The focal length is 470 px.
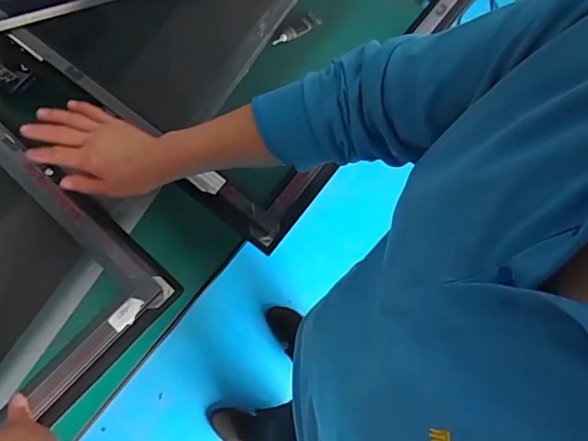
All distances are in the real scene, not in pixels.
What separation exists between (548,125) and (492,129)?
0.04m

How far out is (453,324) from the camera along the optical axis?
10.21 inches

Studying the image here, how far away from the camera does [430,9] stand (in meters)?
0.72

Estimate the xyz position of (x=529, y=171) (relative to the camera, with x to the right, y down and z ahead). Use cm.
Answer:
(11.9, -2.5, 26.0)

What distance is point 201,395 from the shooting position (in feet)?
4.28

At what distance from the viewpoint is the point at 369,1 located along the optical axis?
0.93 meters

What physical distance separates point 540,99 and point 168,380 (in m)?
1.24

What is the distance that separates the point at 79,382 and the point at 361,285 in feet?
1.08

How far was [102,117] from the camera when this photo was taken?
0.51 meters

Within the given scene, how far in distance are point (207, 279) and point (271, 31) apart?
43.2 cm

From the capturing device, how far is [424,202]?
33.6 centimetres

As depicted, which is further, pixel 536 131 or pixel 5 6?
pixel 5 6

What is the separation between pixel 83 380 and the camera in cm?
49.4

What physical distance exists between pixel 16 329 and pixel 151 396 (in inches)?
32.93

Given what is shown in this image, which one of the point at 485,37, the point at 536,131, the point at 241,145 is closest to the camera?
the point at 536,131

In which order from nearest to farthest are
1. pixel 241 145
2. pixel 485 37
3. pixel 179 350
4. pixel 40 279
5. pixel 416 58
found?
pixel 485 37, pixel 416 58, pixel 241 145, pixel 40 279, pixel 179 350

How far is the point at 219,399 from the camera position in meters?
1.30

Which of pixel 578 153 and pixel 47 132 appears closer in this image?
pixel 578 153

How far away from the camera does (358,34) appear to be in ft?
3.04

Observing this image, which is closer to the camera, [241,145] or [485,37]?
[485,37]

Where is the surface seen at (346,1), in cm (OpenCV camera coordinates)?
(9.5, -41.2, 90.1)

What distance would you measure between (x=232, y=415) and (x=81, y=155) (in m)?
1.02

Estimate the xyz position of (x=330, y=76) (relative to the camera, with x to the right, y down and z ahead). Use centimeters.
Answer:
(3.1, -13.0, 43.1)
